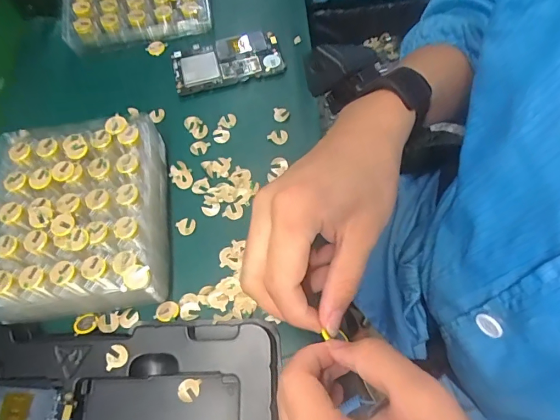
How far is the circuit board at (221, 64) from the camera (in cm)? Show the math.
Edges: (173, 74), (279, 50)
Physical span ≈ 12.5 cm
Apparent span = √((279 - 173)² + (74 - 50)²) = 109 px
Focal length ≈ 420 px
Distance from the camera = focal length · physical span / apparent span = 420 · 12.5 / 109 = 48.2 cm
